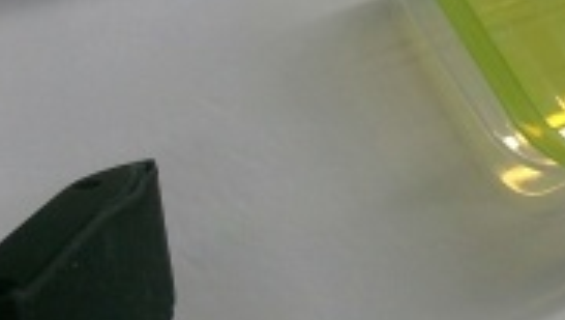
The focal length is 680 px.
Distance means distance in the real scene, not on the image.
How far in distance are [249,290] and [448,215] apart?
0.06m

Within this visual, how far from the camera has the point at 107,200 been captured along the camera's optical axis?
0.09 m

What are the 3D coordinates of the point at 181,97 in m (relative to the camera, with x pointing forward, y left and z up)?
(0.202, 0.028, 0.017)

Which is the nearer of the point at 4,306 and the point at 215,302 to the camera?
the point at 4,306

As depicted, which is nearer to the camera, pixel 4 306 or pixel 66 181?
pixel 4 306

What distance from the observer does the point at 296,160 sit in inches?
7.58

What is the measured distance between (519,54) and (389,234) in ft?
0.25

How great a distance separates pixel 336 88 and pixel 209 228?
58 millimetres

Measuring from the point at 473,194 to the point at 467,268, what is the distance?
0.076 ft

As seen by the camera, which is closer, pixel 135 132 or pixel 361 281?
pixel 361 281

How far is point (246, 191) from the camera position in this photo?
187 mm

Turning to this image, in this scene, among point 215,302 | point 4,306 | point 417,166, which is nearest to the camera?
point 4,306

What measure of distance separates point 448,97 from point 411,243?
0.167 feet

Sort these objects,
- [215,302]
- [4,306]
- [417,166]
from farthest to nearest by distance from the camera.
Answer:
[417,166]
[215,302]
[4,306]

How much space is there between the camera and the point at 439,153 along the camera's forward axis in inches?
7.67

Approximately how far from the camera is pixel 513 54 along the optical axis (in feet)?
0.69

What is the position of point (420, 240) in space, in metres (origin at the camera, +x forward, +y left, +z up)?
(0.181, -0.038, -0.022)

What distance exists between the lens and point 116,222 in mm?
90

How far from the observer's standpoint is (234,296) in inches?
6.81

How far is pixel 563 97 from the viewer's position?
203 millimetres

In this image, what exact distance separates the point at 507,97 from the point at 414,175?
0.136ft

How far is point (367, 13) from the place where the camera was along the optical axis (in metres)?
0.22

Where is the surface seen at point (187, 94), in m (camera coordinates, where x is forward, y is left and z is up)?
(0.202, 0.026, 0.018)
